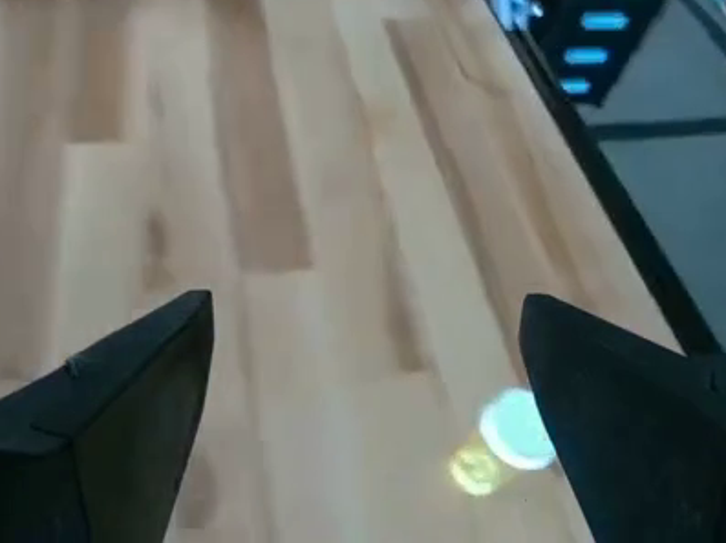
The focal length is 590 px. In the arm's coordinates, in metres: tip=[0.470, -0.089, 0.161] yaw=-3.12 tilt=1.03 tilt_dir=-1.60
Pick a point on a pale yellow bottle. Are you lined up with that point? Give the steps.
Pale yellow bottle: at (507, 450)
Spot straight below the gripper: (319, 528)
Offset right in the picture ≈ 0.062 m
Offset up in the picture ≈ 0.014 m
Picture right, in the arm's axes = (cos(yaw), sin(yaw)) = (cos(-3.12), sin(-3.12)) = (-1.000, -0.022)
Picture up, in the arm's axes = (-sin(yaw), cos(yaw)) = (0.022, -1.000)
Move = offset right * picture right + offset up * picture up = 0.062 * (-1.000, -0.022) + 0.014 * (0.022, -1.000) = (-0.062, -0.015) m
Goal = tip + move = (0.470, -0.089) + (-0.062, -0.015) = (0.408, -0.104) m
Distance to move = sqrt((-0.062)^2 + (-0.015)^2) = 0.064 m
Lined up (within 0.02 m)? 0.064 >= 0.02, so no
